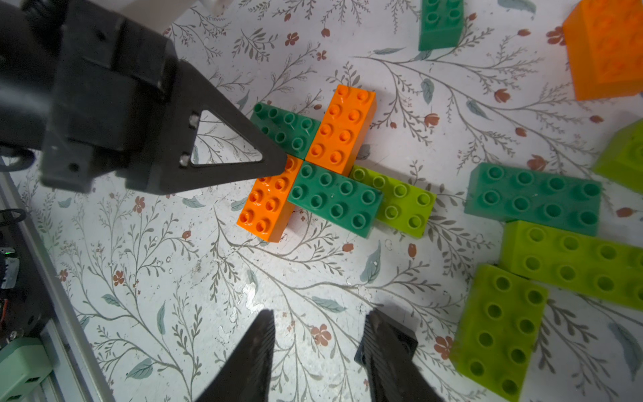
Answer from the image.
Can you tell me how I should move the hand, sideways, vertically and forward or back, to get to the lime brick at <406, 205> in mm?
61 mm to the right, 11 mm up and 80 mm forward, gripper frame.
